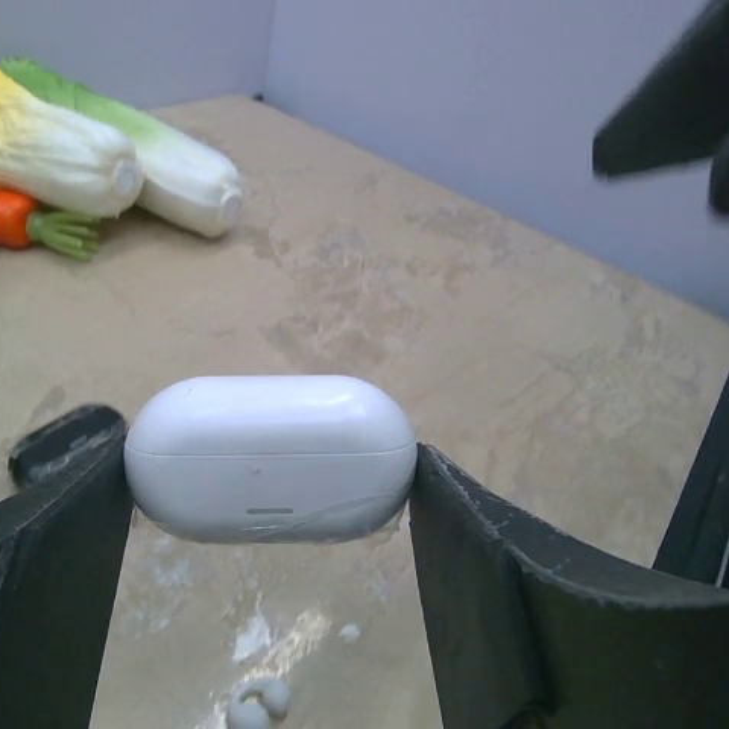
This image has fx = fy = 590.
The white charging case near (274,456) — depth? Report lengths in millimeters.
About 127 millimeters.
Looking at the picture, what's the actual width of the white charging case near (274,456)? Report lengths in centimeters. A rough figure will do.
That'd be about 4 centimeters.
